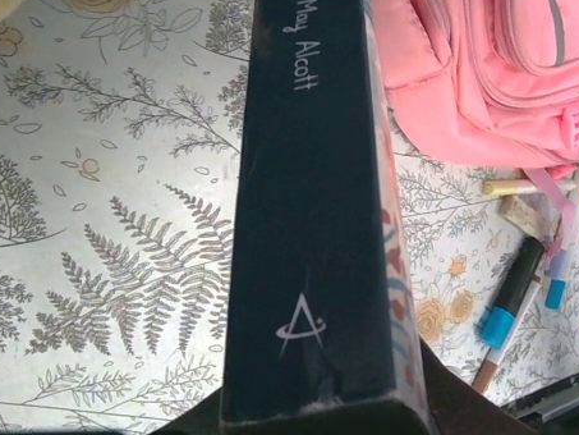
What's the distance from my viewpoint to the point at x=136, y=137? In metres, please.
About 0.304 metres.
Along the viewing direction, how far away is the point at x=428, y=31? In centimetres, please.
About 30.7 centimetres.
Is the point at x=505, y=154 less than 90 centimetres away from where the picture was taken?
Yes.
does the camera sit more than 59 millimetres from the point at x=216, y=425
Yes.
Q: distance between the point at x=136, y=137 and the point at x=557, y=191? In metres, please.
About 0.369 metres.
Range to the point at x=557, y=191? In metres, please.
About 0.478 metres.
